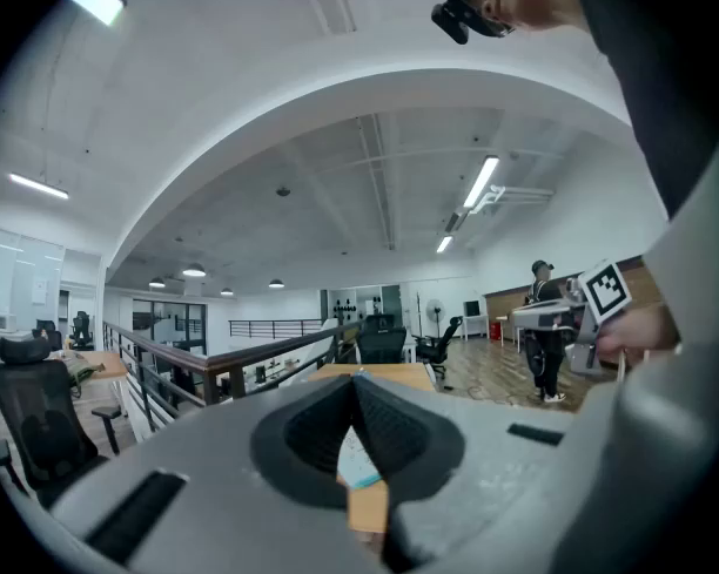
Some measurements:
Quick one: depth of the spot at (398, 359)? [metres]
The spot at (398, 359) sits about 1.76 meters away.
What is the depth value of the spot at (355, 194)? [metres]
It's roughly 3.24 meters from the lens.
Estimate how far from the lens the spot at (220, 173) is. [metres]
Depth: 0.89 meters.
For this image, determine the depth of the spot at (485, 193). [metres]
Roughly 2.41 meters from the viewpoint.
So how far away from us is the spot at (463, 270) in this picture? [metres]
5.44 meters.
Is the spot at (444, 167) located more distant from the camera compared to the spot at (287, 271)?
no
